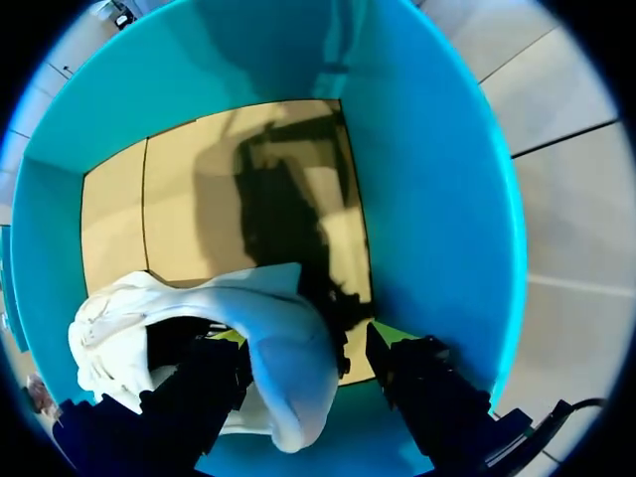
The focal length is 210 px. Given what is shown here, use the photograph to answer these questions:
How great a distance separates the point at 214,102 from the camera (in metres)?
0.147

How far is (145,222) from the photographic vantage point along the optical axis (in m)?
0.158

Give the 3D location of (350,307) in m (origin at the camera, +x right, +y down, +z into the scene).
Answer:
(0.030, 0.055, 0.174)

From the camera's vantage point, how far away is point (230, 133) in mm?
166

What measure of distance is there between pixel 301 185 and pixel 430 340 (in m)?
0.147

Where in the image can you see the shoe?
[268,308]

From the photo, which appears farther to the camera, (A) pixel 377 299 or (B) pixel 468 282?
(A) pixel 377 299

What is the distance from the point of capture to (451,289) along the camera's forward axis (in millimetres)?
74

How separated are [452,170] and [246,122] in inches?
7.03

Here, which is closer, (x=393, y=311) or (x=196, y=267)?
(x=393, y=311)

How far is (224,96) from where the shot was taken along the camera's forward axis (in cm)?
14.4

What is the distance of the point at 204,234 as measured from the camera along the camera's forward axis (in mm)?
164

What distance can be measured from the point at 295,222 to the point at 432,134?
12.4cm

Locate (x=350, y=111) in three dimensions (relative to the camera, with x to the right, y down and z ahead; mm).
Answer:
(30, -116, 157)

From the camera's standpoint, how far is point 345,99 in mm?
160

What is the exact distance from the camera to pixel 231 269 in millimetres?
165

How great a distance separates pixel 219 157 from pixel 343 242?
0.445 ft

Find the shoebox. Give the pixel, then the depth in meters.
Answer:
[438, 199], 0.077 meters

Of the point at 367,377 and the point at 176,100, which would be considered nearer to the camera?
the point at 176,100
